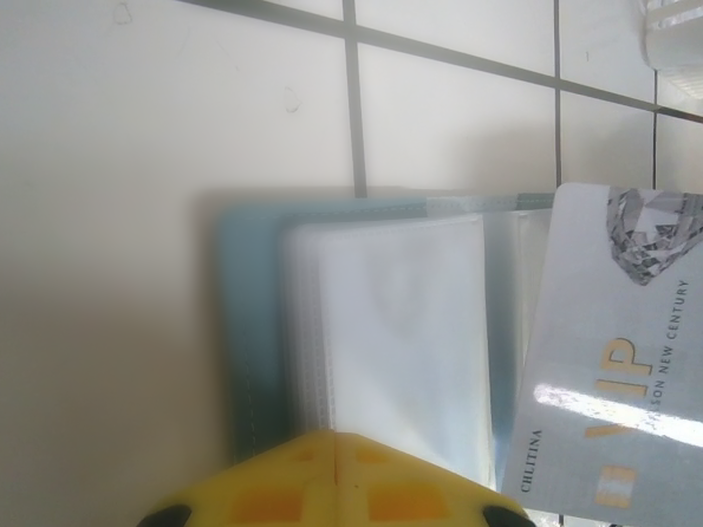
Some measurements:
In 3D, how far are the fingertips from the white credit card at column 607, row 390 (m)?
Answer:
About 0.077m.
